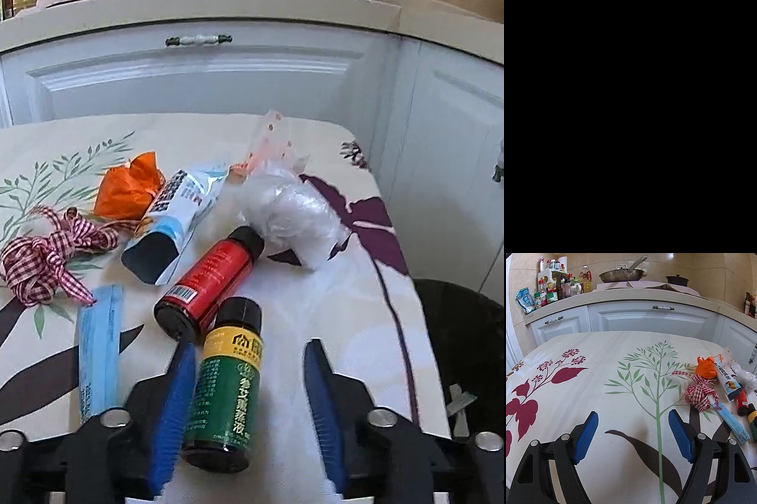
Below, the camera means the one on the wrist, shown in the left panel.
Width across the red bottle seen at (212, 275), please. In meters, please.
0.020 meters
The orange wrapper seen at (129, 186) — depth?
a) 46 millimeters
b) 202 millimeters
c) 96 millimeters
b
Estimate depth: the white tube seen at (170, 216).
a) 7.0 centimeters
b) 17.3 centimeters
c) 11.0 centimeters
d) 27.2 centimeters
b
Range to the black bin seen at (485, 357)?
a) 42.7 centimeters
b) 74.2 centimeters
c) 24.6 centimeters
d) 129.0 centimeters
a
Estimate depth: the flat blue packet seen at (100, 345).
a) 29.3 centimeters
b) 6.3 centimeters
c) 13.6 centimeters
c
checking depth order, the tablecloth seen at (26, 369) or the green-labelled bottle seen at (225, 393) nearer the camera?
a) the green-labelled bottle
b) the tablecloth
a
